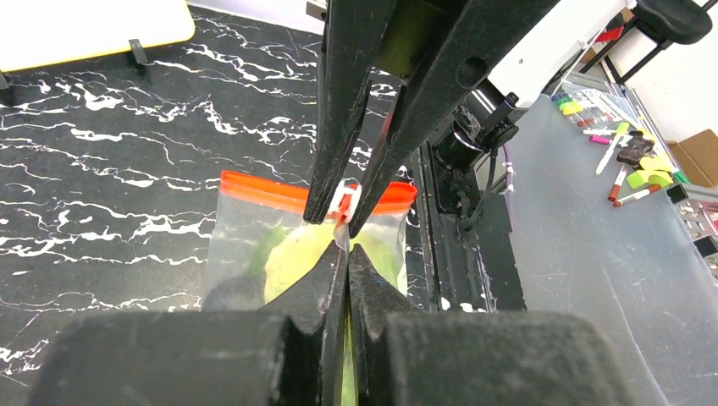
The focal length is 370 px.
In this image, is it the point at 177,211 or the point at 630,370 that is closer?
the point at 177,211

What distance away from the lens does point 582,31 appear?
362 mm

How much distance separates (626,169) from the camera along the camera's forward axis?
26.43 inches

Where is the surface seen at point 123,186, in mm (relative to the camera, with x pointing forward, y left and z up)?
(398, 251, 22)

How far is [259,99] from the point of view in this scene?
517 mm

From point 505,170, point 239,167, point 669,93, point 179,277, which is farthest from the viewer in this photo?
point 669,93

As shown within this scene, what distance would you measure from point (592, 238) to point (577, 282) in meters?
0.095

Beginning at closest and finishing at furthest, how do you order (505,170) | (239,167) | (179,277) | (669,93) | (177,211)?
(179,277)
(177,211)
(239,167)
(505,170)
(669,93)

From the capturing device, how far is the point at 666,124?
6.876ft

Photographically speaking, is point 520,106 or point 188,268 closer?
point 188,268

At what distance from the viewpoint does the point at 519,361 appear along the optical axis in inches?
1.22

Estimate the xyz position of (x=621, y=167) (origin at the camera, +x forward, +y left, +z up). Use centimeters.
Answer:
(67.6, -50.2, 7.4)

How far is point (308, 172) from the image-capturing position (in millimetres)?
477

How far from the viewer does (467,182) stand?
53.4 cm

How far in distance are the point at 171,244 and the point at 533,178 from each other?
0.536 metres

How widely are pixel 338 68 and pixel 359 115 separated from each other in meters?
0.017

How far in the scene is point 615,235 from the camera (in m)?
0.578

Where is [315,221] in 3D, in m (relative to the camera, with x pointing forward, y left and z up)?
(0.148, 0.015, -0.006)

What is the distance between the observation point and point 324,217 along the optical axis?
0.144 meters

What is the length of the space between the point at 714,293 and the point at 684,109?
2.058 metres

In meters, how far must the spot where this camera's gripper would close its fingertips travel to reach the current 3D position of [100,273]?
0.315

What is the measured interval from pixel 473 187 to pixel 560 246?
6.12 inches

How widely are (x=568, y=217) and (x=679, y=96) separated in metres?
2.211

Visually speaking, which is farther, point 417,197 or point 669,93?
point 669,93

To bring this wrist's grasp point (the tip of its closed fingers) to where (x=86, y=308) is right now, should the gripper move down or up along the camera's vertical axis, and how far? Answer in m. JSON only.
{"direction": "down", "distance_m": 0.074}

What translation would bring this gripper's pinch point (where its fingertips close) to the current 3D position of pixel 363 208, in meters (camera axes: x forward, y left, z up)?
(-0.008, -0.006, 0.018)

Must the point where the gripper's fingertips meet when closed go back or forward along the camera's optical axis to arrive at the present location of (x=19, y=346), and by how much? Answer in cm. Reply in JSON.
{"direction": "forward", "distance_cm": 15.4}
